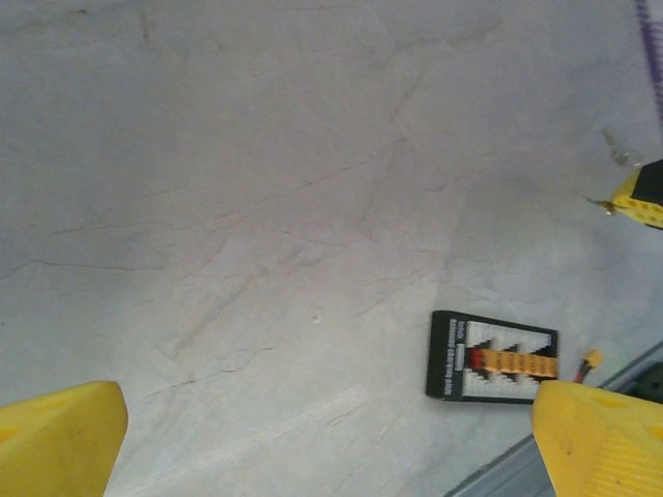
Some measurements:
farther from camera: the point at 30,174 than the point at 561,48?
No.
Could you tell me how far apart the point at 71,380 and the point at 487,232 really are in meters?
0.330 m.
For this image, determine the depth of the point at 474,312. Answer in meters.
0.349 m.
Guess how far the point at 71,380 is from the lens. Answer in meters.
0.205 m.
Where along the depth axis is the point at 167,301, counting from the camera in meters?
0.231 m.
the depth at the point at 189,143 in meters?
0.246 m.
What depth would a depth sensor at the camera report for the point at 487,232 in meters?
0.367 m.
